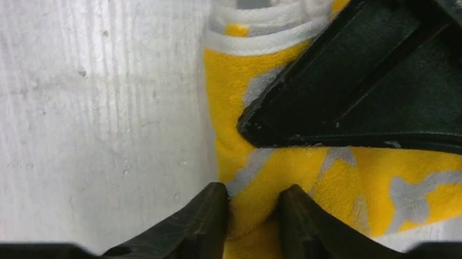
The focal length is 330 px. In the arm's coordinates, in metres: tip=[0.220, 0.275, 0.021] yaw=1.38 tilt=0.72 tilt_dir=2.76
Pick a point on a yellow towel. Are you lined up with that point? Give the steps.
Yellow towel: pixel (383, 191)
Where the gripper would land if it went straight down: (246, 186)
Offset right in the image ≈ 0.073 m
Offset up in the image ≈ -0.008 m
Image right, in the arm's axes = (cos(yaw), sin(yaw)) = (cos(1.38), sin(1.38)) = (0.190, 0.982)
Image up, in the arm's axes = (-sin(yaw), cos(yaw)) = (-0.982, 0.190)
Move = offset right × image right + offset up × image up = 0.073 × (0.190, 0.982) + (-0.008) × (-0.982, 0.190) = (0.022, 0.070) m
New position = tip + move = (0.220, 0.275) + (0.022, 0.070) = (0.242, 0.345) m
Length of the move = √(0.022² + 0.070²) = 0.073 m
Lined up (within 0.02 m)? 0.073 ≥ 0.02, so no
